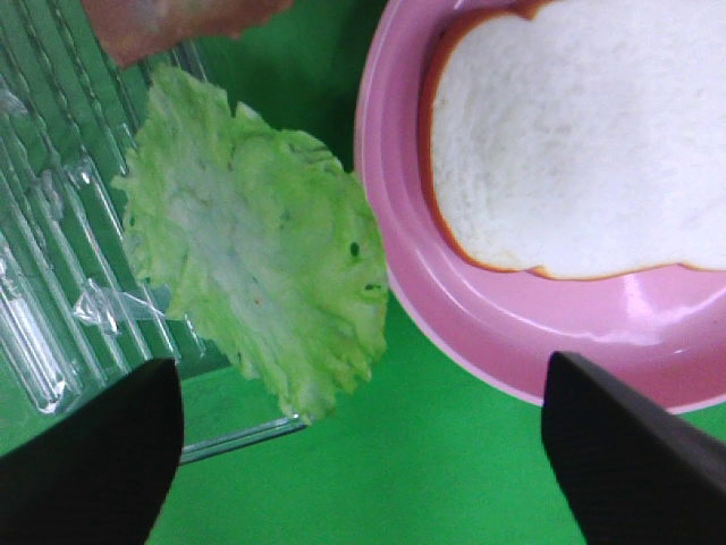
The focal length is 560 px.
From the camera's view, is it false that the bread @ (x=573, y=118) is to the left of the gripper?
Answer: Yes.
If the image is split into two equal columns numbered 0 and 1 from the left, which holds the plate @ (x=651, y=326), column 0 or column 1?
Answer: Column 1.
